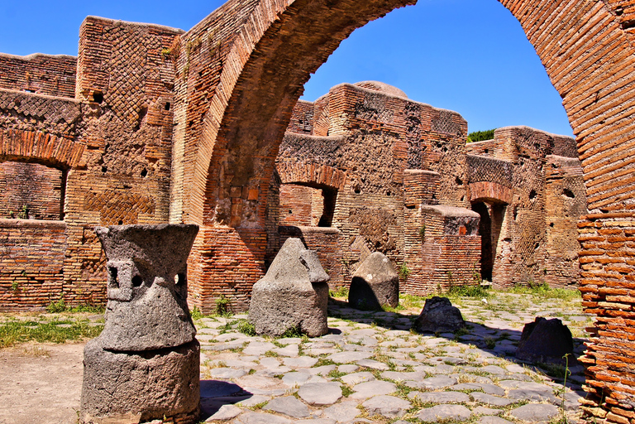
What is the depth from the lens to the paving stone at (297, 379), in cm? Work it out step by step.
Edges: (282, 378), (310, 376)
True size across the line of sight ≈ 27.0 cm
Apparent size = √((310 - 282)² + (378 - 376)²) = 28 px
Focal length ≈ 490 px
Distance from the camera = focal length · true size / apparent size = 490 · 27.0 / 28 = 472.5 cm
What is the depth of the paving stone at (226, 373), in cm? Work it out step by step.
Edges: (210, 372), (246, 373)
True size across the line of sight ≈ 36.2 cm
Apparent size = √((246 - 210)² + (373 - 372)²) = 36 px
Distance from the camera = focal length · true size / apparent size = 490 · 36.2 / 36 = 492.7 cm
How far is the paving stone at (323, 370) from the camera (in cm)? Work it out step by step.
Edges: (308, 372), (335, 366)
True size across the line of sight ≈ 28.6 cm
Apparent size = √((335 - 308)² + (372 - 366)²) = 28 px
Distance from the camera = focal length · true size / apparent size = 490 · 28.6 / 28 = 500.5 cm
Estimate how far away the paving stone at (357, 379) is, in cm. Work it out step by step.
Edges: (342, 382), (372, 373)
True size across the line of sight ≈ 29.0 cm
Apparent size = √((372 - 342)² + (382 - 373)²) = 31 px
Distance from the camera = focal length · true size / apparent size = 490 · 29.0 / 31 = 458.4 cm
